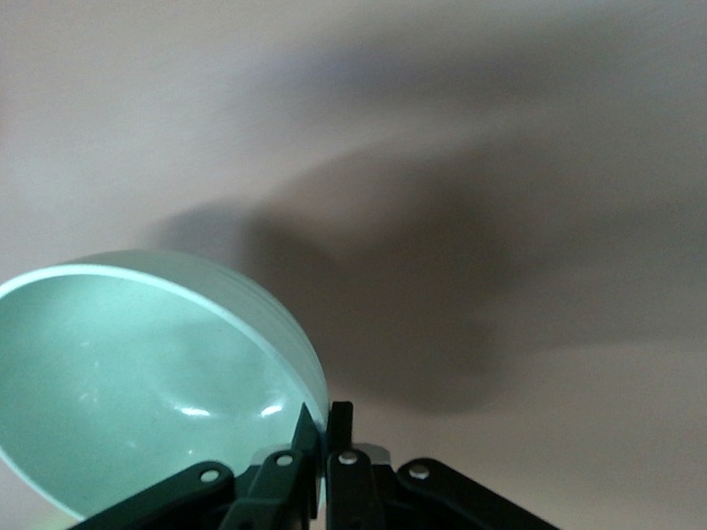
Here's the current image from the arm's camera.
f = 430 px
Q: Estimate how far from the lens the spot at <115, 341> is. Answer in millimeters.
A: roughly 172 millimeters
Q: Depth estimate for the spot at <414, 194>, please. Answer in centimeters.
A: roughly 16.7 centimeters
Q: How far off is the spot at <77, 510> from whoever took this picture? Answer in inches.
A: roughly 6.2 inches
